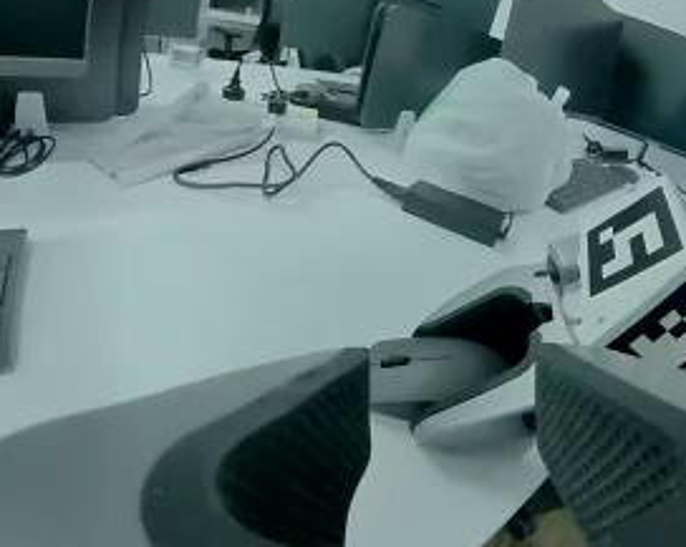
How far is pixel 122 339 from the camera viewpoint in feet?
0.865

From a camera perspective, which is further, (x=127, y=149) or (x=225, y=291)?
(x=127, y=149)

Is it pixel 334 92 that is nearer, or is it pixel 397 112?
pixel 397 112

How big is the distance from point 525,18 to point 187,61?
0.811 meters

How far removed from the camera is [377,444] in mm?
233

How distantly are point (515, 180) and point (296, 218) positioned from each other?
291 mm

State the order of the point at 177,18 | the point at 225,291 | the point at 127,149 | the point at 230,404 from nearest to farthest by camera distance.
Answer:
the point at 230,404 < the point at 225,291 < the point at 127,149 < the point at 177,18

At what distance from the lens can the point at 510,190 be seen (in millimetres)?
471

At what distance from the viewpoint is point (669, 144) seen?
81.6cm

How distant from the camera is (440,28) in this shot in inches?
23.82

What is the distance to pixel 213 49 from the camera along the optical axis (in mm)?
2715

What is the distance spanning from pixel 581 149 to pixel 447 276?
97.4cm

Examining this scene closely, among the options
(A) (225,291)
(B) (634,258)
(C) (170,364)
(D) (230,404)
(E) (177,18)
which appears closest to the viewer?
(D) (230,404)

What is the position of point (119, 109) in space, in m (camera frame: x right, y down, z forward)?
(-0.329, -0.208, 0.503)

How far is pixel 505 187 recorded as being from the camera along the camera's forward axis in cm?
46.9

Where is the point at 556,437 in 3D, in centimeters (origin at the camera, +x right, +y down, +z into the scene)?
(5.9, 5.3, 10.3)

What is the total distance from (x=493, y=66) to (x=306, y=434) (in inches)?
21.99

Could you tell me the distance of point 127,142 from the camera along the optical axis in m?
0.483

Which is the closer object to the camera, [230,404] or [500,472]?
[230,404]

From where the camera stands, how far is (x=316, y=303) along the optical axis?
32.7 centimetres

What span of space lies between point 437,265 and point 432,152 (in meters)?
0.192

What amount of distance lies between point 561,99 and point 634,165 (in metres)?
0.756

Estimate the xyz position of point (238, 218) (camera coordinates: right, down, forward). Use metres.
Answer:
(-0.110, -0.054, 0.407)
